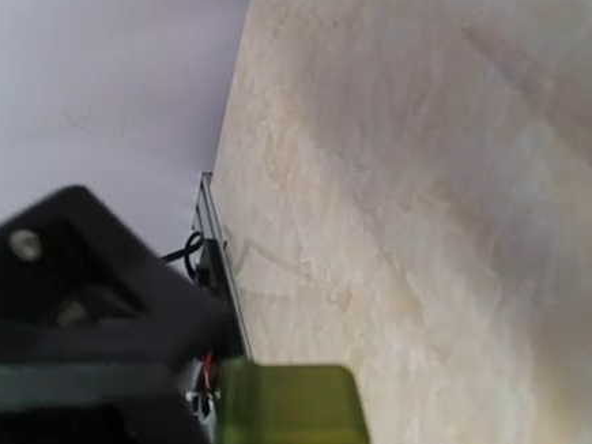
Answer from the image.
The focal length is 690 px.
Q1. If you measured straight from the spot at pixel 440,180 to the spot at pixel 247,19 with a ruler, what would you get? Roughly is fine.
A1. 43 cm

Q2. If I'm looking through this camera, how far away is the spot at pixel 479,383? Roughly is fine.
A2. 24 cm

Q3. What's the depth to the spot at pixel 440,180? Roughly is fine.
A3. 28 cm

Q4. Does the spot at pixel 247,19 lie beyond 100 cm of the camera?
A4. no

